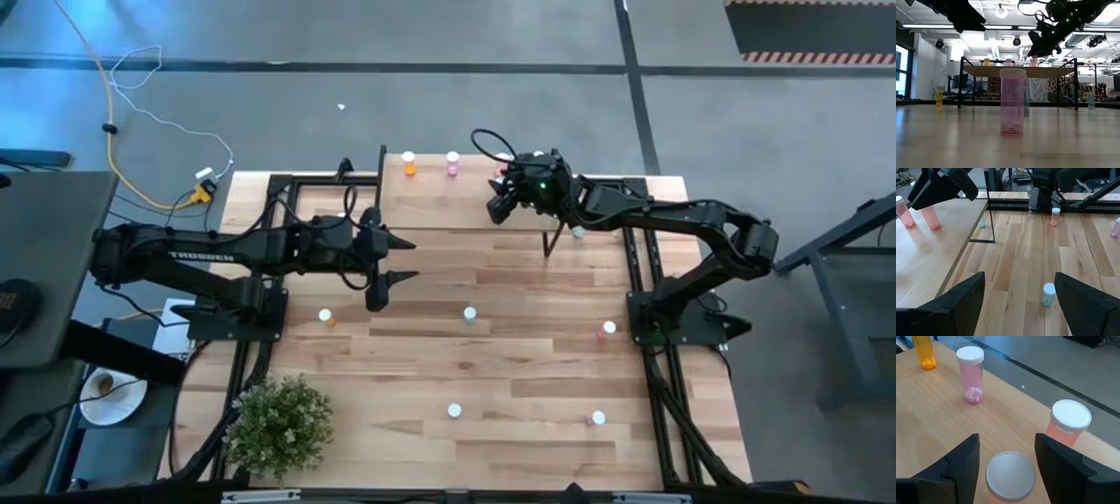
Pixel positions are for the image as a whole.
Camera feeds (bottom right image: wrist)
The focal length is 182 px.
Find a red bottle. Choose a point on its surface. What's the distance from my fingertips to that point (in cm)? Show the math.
Where the fingertips would meet: at (1010, 440), depth ≈ 10.9 cm
Red bottle: at (1010, 480), depth ≈ 9.2 cm
Forward = object depth − fingertip depth = 9.2 − 10.9 = -1.7 cm
Right of the fingertips ≈ -0.2 cm
Down from the fingertips ≈ 1.7 cm
Distance = √(forward² + right² + down²) = √((-1.7)² + (-0.2)² + 1.7²) = 2.4 cm
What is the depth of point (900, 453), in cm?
16.9
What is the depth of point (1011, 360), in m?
2.046
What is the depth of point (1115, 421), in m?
1.464
